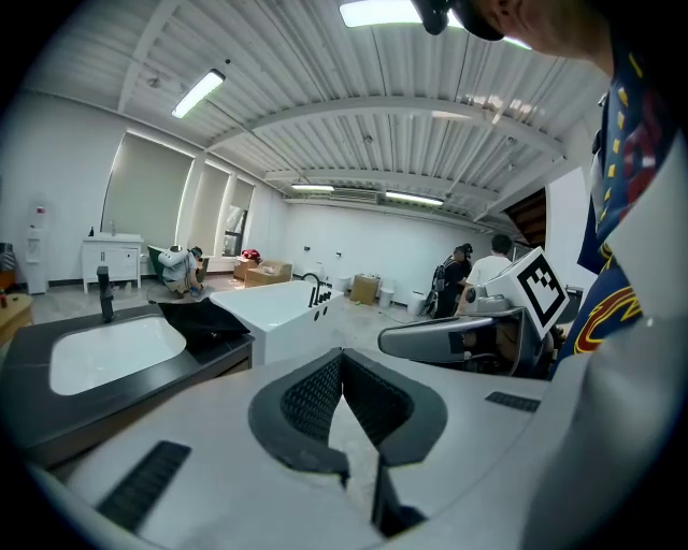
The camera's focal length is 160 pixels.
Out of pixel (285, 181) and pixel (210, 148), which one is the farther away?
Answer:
That would be pixel (285, 181).
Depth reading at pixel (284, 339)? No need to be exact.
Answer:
I'd say 1.1 meters.
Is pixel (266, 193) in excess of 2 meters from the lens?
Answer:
yes
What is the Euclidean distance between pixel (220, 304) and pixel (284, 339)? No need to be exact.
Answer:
I get 0.6 meters.
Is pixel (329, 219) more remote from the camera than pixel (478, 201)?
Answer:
yes
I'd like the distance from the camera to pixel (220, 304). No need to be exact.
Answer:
About 1.1 meters.
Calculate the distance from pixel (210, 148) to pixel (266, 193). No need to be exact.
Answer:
I get 2.2 meters.
